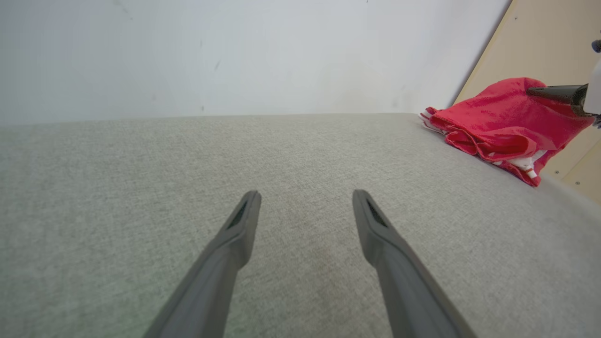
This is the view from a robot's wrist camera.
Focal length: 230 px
Estimate how far from the lens the surface at (75, 141) is. Reply in plain English.
Close to 17.1 cm.

how far away is the surface at (367, 206) from the camera in this shot
Reply in plain English.
Maybe 8.6 cm.

Does the gap between the lens and the surface at (235, 135) exceed 9 cm? (Y/N)
Y

Determine whether the surface at (376, 311) is positioned at a distance of less than 5.8 cm from the camera. (Y/N)
N

What distance separates the surface at (241, 178) from the camera? Reply in plain English.
Roughly 16.4 cm from the viewpoint.

Estimate the distance that separates the surface at (235, 135) and the surface at (341, 257). Reply in plain English.
~16.2 cm

What is the distance between the camera and the surface at (537, 313)? Reply in plain English.
Somewhere near 12.1 cm.

